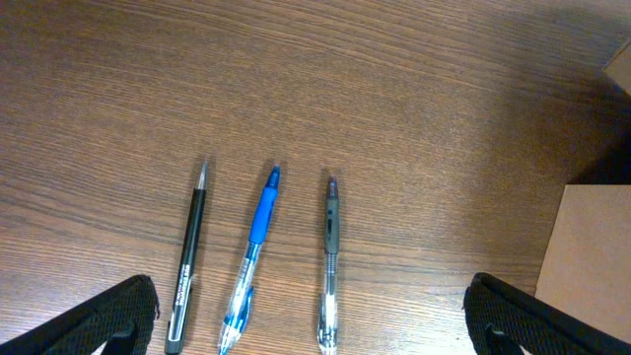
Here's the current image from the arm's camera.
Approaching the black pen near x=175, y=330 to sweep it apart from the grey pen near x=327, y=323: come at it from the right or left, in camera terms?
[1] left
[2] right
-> 2
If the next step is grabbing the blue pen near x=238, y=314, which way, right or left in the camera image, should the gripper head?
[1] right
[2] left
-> 2
